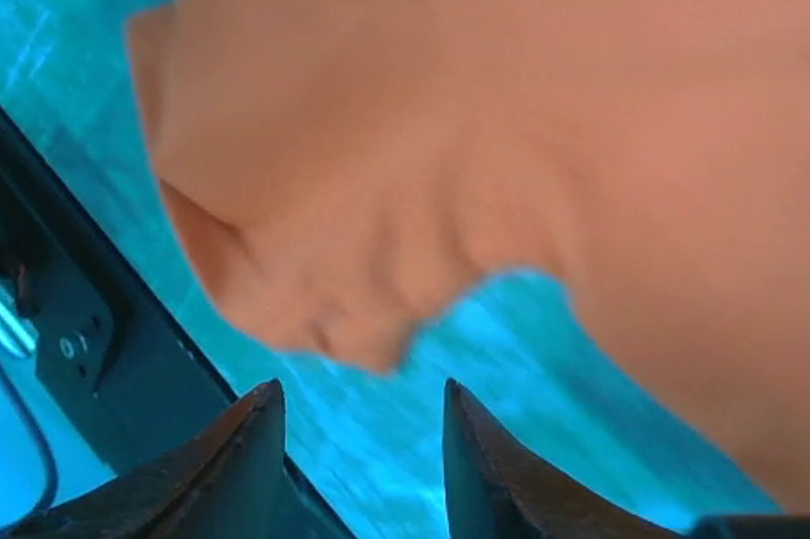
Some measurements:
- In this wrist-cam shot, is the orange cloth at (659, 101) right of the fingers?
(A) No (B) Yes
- (B)
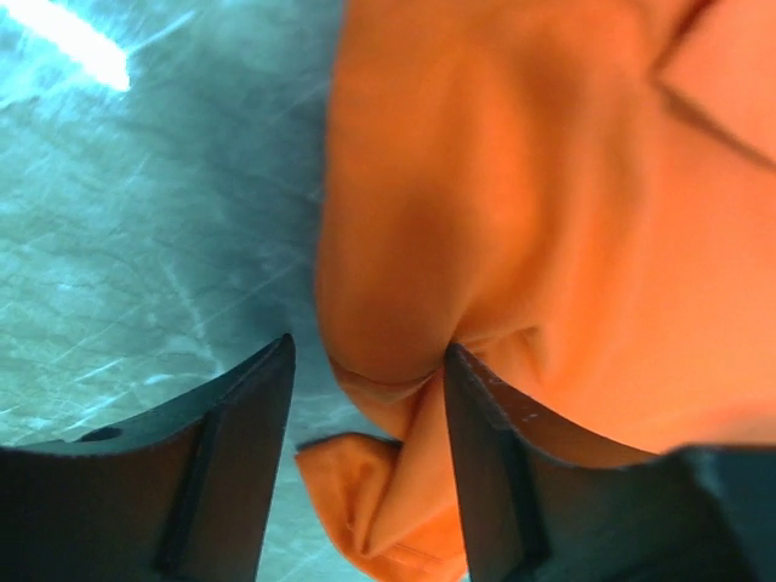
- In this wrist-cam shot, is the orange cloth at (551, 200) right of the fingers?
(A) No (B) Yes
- (B)
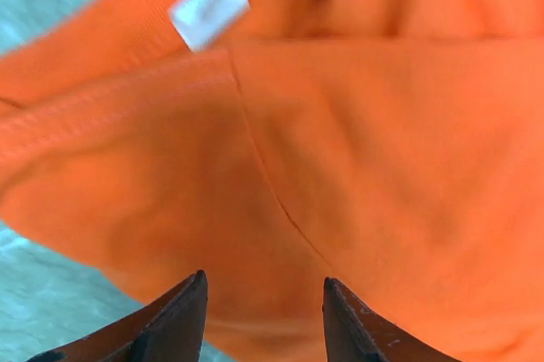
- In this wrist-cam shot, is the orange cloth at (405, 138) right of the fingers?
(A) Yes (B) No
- (A)
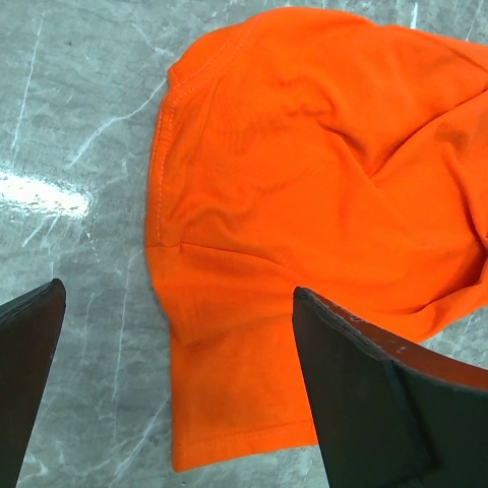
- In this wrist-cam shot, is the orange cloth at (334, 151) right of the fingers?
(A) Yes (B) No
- (A)
